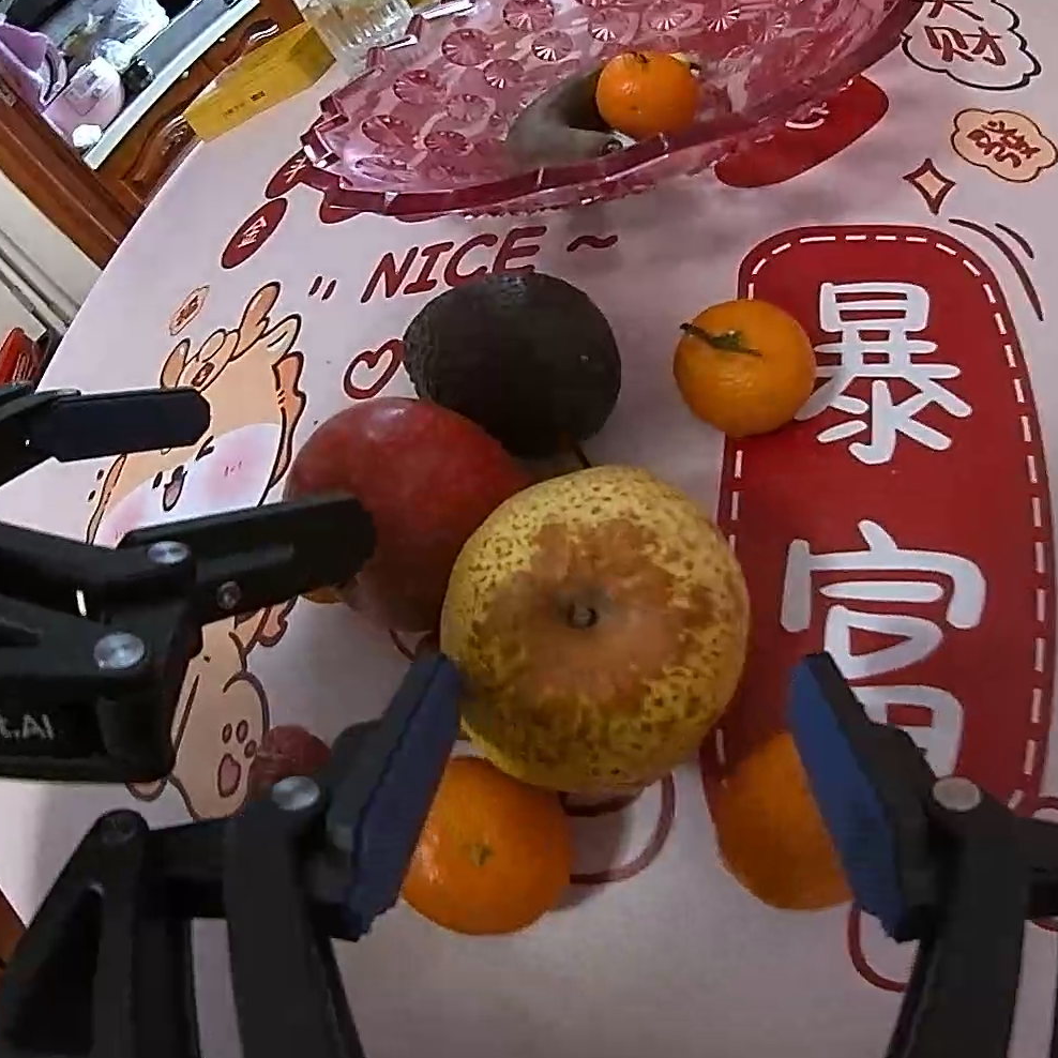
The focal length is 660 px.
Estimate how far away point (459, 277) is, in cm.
26.2
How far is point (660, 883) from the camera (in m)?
0.142
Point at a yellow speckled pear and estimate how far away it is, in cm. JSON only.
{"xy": [594, 607], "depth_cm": 11.8}
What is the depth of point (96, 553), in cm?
7.9
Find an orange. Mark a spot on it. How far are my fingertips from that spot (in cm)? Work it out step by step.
Where the fingertips would meet: pixel (629, 672), depth ≈ 12.9 cm
Orange: pixel (742, 356), depth ≈ 16.5 cm
Forward = object depth - fingertip depth = 16.5 - 12.9 = 3.6 cm
Right of the fingertips ≈ 3.0 cm
Down from the fingertips ≈ -7.2 cm
Straight-line distance = sqrt(forward^2 + right^2 + down^2) = sqrt(3.6^2 + 3.0^2 + (-7.2)^2) = 8.6 cm
